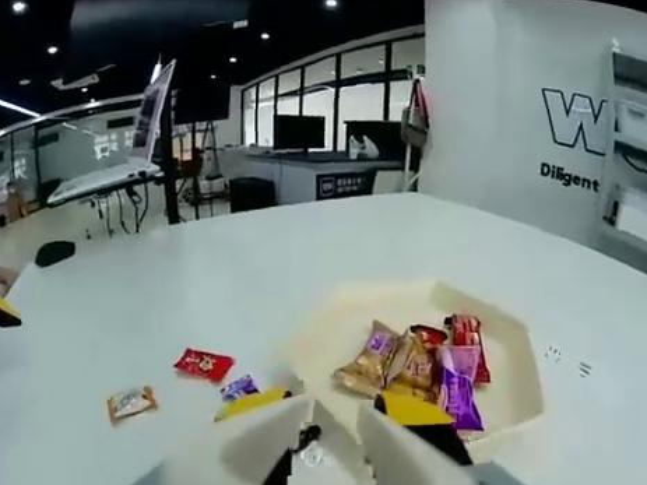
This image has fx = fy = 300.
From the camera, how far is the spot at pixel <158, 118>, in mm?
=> 497
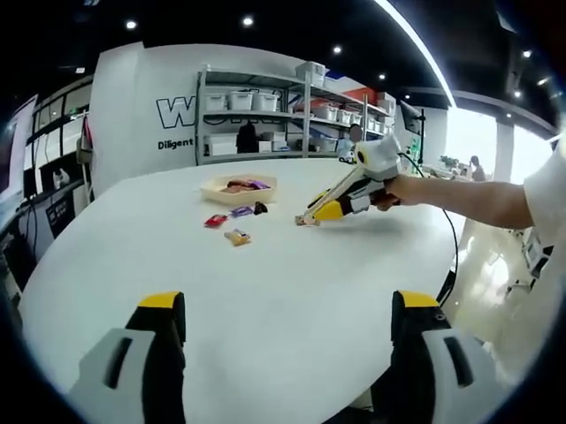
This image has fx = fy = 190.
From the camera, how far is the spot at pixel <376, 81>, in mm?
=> 3292
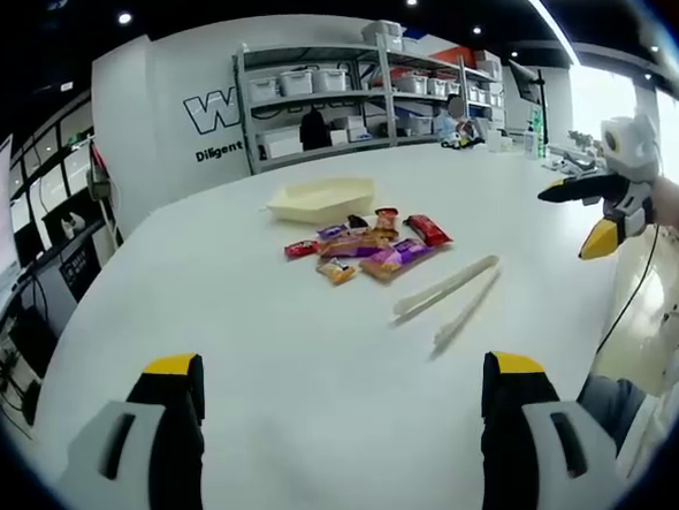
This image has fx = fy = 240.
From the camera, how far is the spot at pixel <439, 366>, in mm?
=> 151
